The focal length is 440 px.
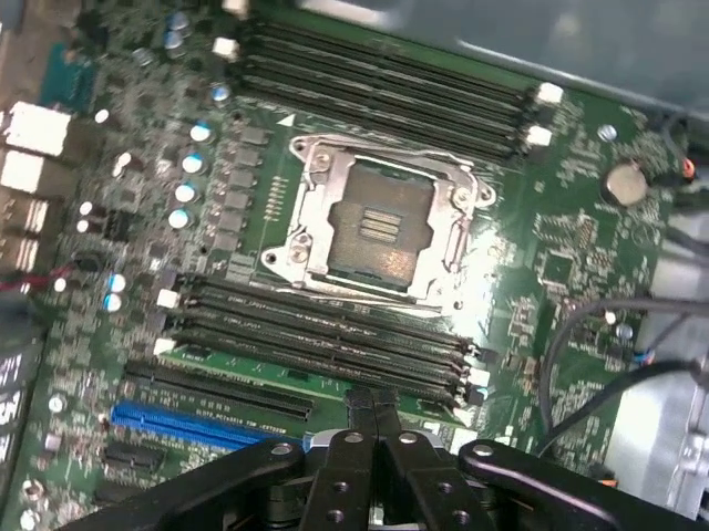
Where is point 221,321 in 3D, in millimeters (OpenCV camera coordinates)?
(-64, 25, 211)

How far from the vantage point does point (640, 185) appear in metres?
0.21

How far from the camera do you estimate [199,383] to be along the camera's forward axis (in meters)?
0.20

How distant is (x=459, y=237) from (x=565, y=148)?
72 mm

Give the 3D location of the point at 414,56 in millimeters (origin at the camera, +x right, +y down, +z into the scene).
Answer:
(30, -104, 211)

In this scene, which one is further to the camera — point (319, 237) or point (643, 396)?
point (643, 396)

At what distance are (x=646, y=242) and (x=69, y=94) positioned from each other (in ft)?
0.95

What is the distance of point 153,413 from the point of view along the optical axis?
0.20 m

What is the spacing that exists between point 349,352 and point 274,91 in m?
0.13

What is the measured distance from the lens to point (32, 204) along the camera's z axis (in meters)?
0.19

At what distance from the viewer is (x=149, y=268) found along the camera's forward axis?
0.21 metres

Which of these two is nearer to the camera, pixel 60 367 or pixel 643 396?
pixel 60 367

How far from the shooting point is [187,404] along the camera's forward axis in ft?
0.70

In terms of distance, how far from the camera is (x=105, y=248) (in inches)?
8.17

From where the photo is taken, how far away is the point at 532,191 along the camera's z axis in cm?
21.7

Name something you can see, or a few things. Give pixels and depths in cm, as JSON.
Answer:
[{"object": "square silver processor socket", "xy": [377, 227], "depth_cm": 21.1}]

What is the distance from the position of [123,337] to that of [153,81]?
4.89 inches

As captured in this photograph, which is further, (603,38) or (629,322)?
(629,322)
